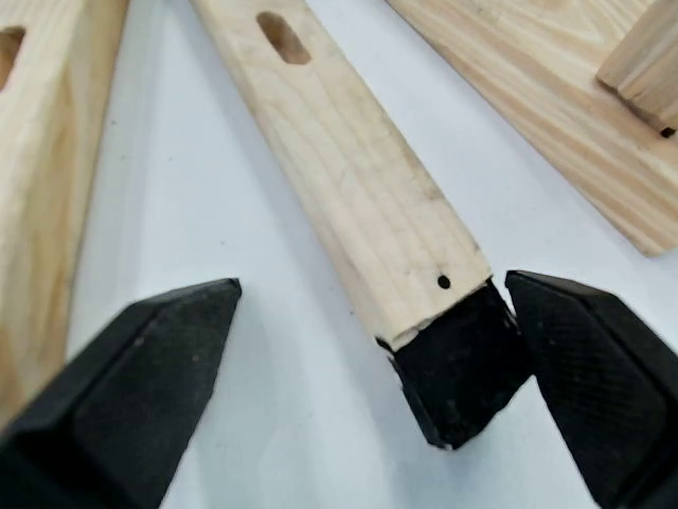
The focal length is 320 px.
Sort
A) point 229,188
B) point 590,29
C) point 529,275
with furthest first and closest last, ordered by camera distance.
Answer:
1. point 590,29
2. point 229,188
3. point 529,275

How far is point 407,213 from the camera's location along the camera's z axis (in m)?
0.093

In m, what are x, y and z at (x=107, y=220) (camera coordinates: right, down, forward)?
(-0.082, -0.016, 0.104)

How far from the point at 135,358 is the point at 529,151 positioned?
0.168 m

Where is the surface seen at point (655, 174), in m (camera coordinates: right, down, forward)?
(0.118, -0.038, 0.126)

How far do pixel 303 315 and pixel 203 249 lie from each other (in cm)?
3.9

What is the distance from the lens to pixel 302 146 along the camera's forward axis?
0.100m

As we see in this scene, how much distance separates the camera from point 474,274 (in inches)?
3.49

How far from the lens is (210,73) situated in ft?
0.440

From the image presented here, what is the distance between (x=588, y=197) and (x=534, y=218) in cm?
3.3

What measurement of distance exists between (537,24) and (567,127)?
0.055m

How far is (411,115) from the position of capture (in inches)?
5.70

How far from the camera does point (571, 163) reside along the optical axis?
14.4cm

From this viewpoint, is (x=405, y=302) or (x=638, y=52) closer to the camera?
(x=405, y=302)

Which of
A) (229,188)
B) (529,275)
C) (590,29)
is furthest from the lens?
(590,29)

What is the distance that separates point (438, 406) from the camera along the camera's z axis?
81 mm

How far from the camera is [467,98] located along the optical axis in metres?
0.158

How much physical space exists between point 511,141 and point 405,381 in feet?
0.415

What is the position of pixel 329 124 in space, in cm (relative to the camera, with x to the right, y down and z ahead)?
(-0.9, -4.7, 10.4)

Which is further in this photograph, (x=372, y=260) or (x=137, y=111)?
(x=137, y=111)

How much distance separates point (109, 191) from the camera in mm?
108

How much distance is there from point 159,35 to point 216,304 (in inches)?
5.30
